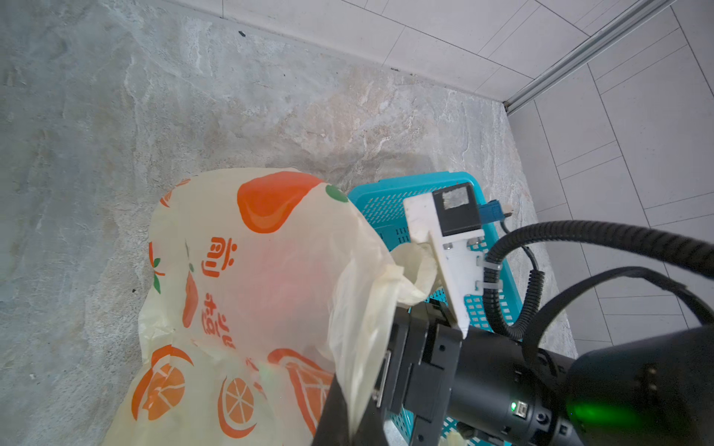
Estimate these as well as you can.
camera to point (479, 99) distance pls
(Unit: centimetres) 66.7 centimetres.
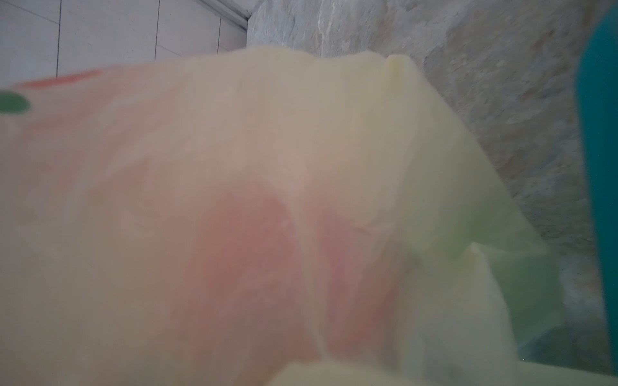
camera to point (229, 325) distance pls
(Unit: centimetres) 7.8 centimetres.
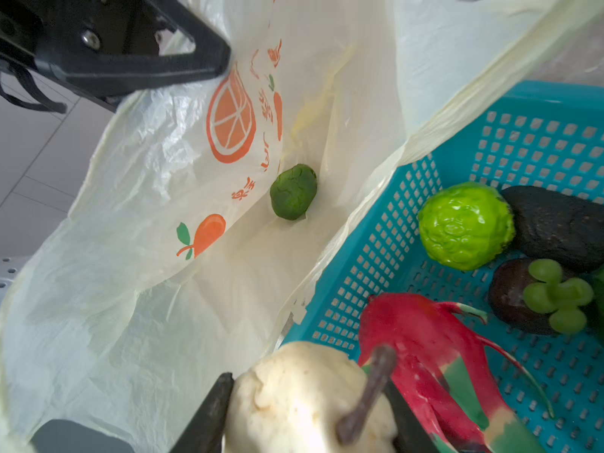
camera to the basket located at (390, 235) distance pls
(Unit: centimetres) 24.1 centimetres.
